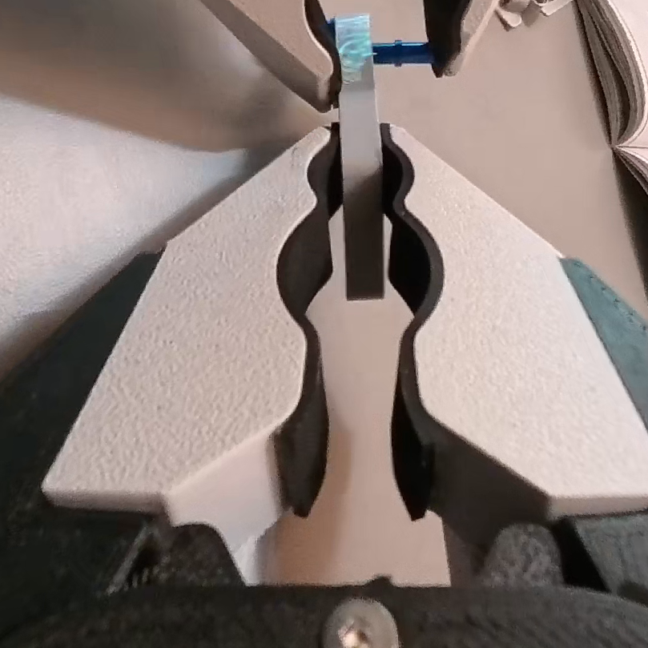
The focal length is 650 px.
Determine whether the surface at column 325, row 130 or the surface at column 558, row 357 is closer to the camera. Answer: surface at column 558, row 357
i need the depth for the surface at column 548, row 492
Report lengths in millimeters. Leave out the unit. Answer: 68
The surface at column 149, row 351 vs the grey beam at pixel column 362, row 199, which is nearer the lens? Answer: surface at column 149, row 351
